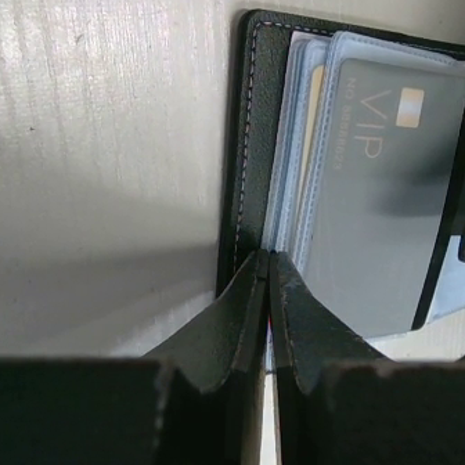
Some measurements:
- Compute the distance along the gripper's forward axis from the finger tips to the dark grey card near (399, 128). (in m)
- 0.031 meters
- How far is the card holder near (263, 32) from me, looking through this camera? (in m)
- 0.129 meters
- So is the dark grey card near (399, 128) left of the fingers, or right of them?
- right
